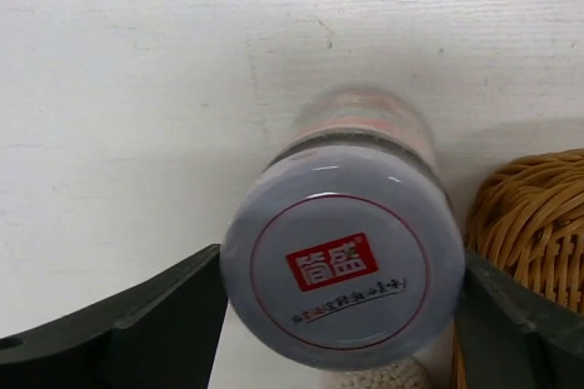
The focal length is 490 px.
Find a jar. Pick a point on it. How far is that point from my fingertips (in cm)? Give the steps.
Where the fingertips would meet: at (338, 259), depth ≈ 14.9 cm
Jar: at (344, 255), depth ≈ 11.8 cm
Ahead = object depth - fingertip depth = 11.8 - 14.9 = -3.1 cm
Right of the fingertips ≈ 0.3 cm
Down from the fingertips ≈ -0.4 cm
Distance = √(ahead² + right² + down²) = √((-3.1)² + 0.3² + (-0.4)²) = 3.1 cm
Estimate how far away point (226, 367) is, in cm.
25.6
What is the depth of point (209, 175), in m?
0.215
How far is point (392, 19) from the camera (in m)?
0.187
